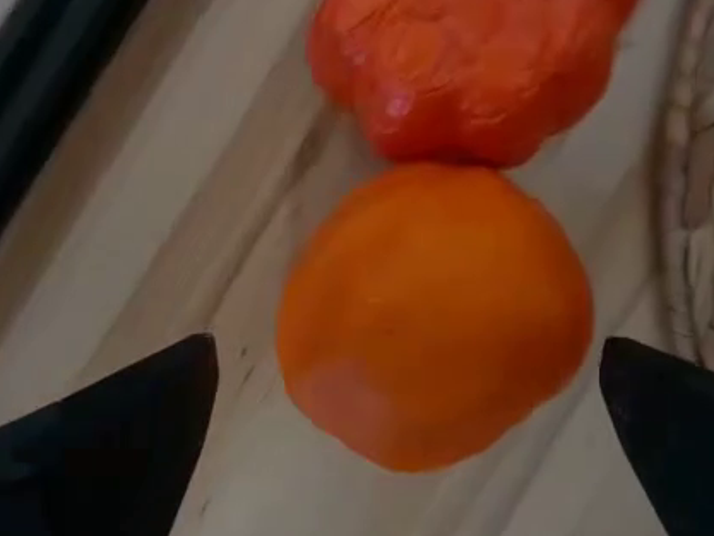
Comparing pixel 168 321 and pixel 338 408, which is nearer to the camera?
pixel 338 408

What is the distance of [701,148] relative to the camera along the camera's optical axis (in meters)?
0.16

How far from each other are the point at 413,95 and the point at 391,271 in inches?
1.46

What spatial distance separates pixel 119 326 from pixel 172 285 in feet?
0.06

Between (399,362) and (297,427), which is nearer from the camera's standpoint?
(399,362)

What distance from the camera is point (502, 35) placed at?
0.11 m

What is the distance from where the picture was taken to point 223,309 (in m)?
0.16

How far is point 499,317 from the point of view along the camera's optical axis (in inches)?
3.93

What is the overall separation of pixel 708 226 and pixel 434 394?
0.11 m

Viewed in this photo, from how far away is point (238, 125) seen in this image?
0.16m

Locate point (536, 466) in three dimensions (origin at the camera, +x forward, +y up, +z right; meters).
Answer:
(0.166, -0.060, 0.054)

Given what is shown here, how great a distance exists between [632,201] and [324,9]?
108 mm

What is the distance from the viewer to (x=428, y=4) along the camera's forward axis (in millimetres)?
111

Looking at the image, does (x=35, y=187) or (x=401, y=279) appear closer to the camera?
(x=401, y=279)

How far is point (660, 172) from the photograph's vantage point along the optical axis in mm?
163

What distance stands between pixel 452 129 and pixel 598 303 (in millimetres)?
84

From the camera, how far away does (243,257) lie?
0.16 metres

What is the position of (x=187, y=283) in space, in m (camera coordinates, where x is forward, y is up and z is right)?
(0.157, -0.004, -0.048)

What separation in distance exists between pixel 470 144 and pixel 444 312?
0.04 meters

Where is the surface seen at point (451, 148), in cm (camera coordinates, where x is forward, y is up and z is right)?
(11.8, 2.6, 2.0)

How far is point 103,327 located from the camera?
15.6cm
